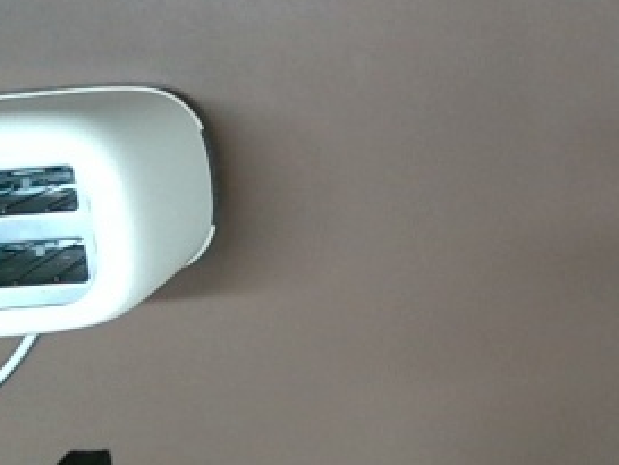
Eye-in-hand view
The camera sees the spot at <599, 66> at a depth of 587 mm.
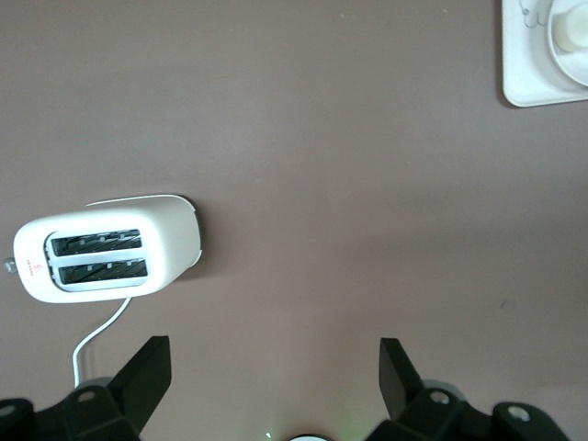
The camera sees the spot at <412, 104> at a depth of 584 mm.
